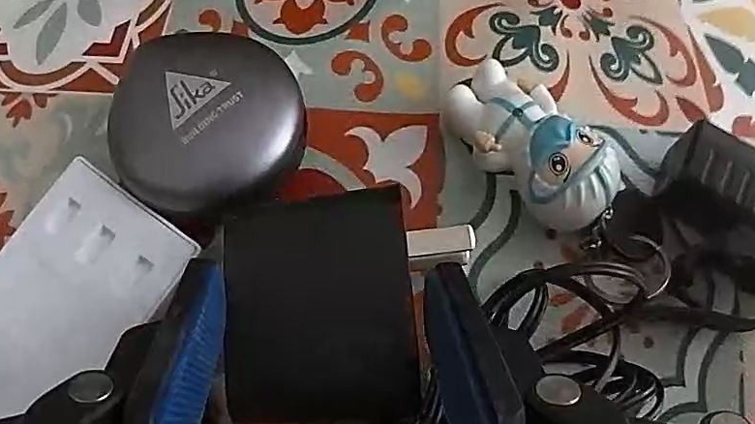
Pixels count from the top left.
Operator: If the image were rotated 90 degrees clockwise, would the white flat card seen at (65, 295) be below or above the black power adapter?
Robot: above
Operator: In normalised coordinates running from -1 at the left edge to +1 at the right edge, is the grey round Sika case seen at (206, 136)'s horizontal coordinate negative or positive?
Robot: negative
